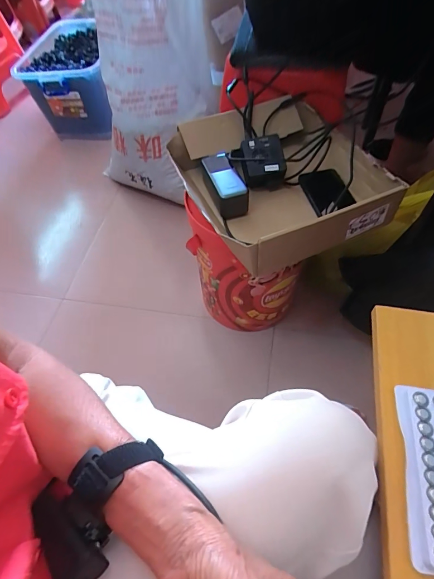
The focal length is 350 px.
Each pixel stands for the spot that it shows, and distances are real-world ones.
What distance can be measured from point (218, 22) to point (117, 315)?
104.8cm

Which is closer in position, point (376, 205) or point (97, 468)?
point (97, 468)

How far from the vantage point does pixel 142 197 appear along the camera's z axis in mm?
1196

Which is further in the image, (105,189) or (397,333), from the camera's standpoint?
(105,189)

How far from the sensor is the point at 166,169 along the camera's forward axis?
3.342 feet

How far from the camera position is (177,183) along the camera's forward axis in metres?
1.045

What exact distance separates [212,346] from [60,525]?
0.694 meters

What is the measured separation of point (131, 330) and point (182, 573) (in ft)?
2.512

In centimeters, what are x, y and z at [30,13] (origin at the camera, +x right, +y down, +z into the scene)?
(-83.5, -124.1, 157.1)

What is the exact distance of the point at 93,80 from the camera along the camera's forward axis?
1.120 meters

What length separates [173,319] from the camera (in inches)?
36.72

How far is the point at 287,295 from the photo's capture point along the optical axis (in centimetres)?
81.7

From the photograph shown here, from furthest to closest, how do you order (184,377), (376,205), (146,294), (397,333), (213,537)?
(146,294) > (184,377) > (376,205) > (397,333) > (213,537)

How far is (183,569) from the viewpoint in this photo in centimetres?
21.7

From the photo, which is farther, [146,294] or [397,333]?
[146,294]

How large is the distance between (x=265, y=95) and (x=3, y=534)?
818 mm

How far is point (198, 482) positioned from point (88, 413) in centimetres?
10.2

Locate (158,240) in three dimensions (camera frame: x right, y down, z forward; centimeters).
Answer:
(-22.1, -18.5, 131.0)

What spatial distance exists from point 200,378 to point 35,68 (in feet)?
3.721

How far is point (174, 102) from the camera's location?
987mm

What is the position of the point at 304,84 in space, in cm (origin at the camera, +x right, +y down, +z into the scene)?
(19.8, -46.3, 79.0)

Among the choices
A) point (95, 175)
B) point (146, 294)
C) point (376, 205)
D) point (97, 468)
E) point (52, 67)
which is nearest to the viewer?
point (97, 468)

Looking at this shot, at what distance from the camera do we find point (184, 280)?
135.3 centimetres
